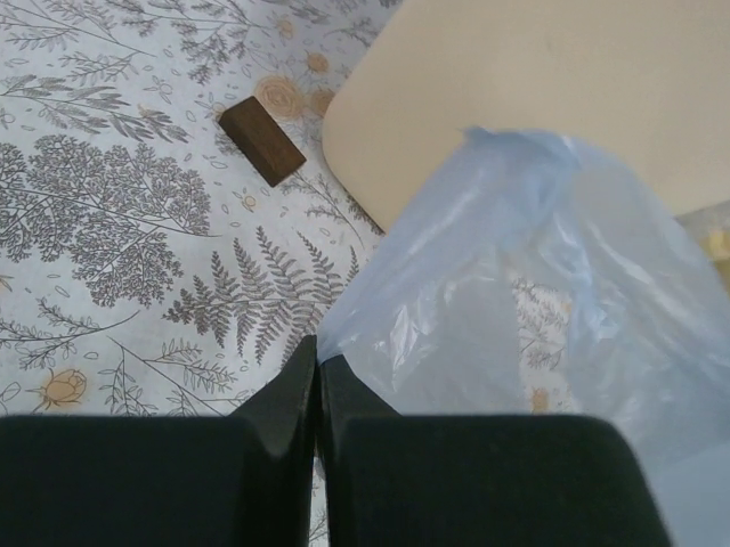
**Question:** How far away does the spot at pixel [594, 91] sit from the point where this was shot?
**Answer:** The spot at pixel [594, 91] sits about 222 mm away.

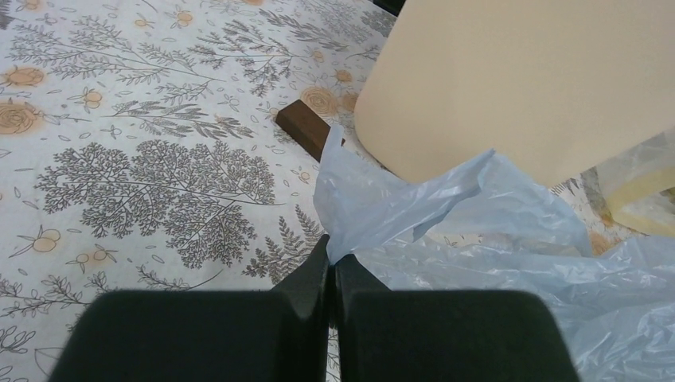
**Question:** How far away does the spot at pixel [365, 18] sit from the point where this was shot?
**Answer:** The spot at pixel [365, 18] sits about 452 mm away.

